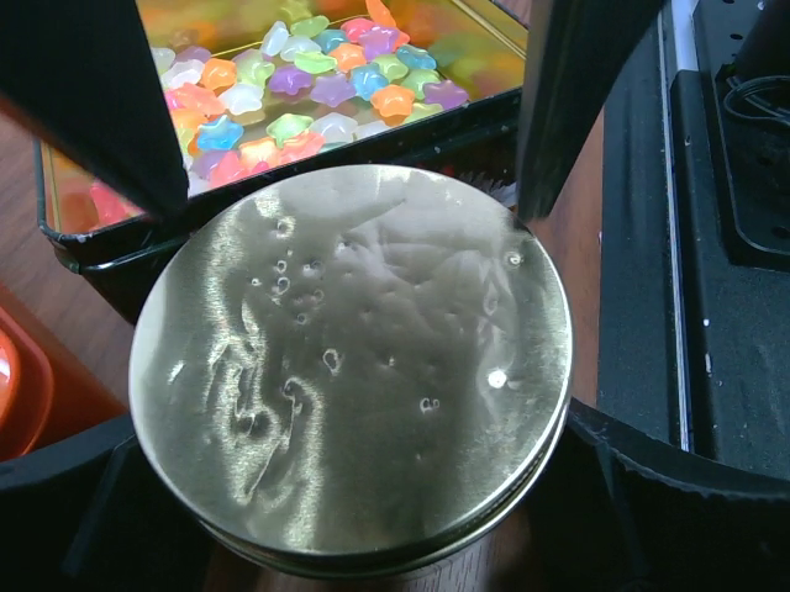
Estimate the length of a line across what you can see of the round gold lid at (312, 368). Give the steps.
Actual size ~ 7.6 cm
Endpoints: (131, 359), (568, 383)
Size in pixels = sqrt((568 - 131)**2 + (383 - 359)**2) = 438 px
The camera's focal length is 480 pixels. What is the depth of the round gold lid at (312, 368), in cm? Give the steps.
Depth = focal length * actual size / size in pixels = 480 * 7.6 / 438 = 8.3 cm
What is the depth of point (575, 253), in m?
0.184
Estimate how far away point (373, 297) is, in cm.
8.8
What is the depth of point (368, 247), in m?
0.093
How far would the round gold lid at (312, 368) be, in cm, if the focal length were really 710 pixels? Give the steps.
Depth = focal length * actual size / size in pixels = 710 * 7.6 / 438 = 12.3 cm
